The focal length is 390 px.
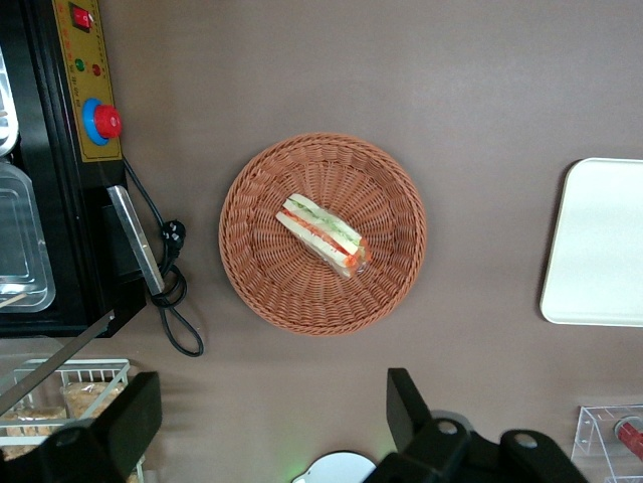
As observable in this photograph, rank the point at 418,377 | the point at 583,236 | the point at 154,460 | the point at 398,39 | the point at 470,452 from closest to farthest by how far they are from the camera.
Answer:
the point at 470,452 < the point at 398,39 < the point at 583,236 < the point at 418,377 < the point at 154,460

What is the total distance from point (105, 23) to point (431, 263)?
1.904ft

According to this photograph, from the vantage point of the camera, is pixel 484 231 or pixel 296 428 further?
pixel 296 428

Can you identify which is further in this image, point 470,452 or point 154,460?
point 154,460

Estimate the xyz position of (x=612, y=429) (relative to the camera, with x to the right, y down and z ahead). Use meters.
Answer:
(0.515, 0.326, 0.694)

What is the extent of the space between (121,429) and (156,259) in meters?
0.54

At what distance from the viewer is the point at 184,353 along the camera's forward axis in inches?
25.83

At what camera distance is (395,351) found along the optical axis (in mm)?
656

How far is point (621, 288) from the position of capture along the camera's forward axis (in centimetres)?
62.3

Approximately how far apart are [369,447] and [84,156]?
25.48 inches

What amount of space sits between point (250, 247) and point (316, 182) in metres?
0.14

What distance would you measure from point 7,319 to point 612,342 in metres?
0.91

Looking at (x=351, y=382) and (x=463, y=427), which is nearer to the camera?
(x=463, y=427)

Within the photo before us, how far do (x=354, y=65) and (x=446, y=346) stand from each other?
1.525 ft

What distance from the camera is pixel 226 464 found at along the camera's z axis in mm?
716

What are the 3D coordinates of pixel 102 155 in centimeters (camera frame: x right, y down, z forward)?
(-29.3, -12.0, 51.3)

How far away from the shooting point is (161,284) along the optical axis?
21.26 inches

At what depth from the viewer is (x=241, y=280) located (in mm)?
577

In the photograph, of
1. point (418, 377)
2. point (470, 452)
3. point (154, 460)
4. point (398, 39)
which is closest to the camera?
point (470, 452)

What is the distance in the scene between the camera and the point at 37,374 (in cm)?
39.6

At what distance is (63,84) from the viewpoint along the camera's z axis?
436 mm

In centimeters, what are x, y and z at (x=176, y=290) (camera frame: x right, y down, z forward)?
(-23.6, 7.0, 62.2)

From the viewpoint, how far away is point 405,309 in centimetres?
63.7
